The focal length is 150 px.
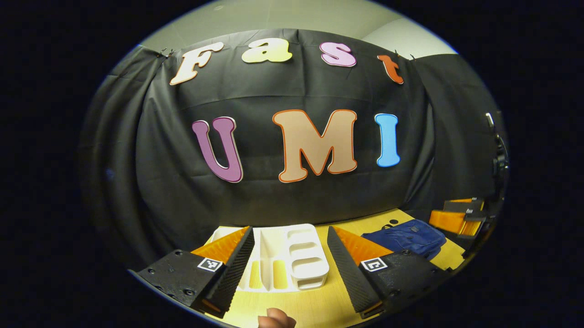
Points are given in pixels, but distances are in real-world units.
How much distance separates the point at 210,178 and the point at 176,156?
20.5 centimetres

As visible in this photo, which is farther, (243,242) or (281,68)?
(281,68)

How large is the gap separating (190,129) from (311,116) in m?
0.507

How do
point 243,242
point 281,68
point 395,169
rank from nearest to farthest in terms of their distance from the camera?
1. point 243,242
2. point 281,68
3. point 395,169

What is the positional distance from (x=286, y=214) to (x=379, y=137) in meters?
0.582

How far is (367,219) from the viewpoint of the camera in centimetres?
67.4

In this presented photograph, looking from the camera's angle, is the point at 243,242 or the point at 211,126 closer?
the point at 243,242

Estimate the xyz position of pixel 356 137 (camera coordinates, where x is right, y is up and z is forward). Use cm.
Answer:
(27.1, 13.9, 55.3)

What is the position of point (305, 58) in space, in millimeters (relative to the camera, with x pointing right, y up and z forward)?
(61, 531, 458)

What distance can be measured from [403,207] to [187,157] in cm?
123.9

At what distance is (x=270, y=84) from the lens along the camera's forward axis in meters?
0.479

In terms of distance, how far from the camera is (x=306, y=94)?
494mm

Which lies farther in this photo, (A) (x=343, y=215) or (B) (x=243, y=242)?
(A) (x=343, y=215)

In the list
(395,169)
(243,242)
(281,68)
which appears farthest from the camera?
(395,169)

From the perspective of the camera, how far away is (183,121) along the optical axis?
0.486 m

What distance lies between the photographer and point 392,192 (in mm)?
649

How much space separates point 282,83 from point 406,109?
626 millimetres

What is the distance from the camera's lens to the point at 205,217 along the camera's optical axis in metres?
0.591

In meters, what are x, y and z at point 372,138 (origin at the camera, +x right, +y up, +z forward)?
(0.356, 0.141, 0.563)

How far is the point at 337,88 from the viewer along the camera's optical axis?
1.614ft

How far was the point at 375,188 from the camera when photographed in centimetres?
62.8

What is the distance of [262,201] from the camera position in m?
0.600

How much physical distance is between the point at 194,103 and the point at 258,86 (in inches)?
11.67
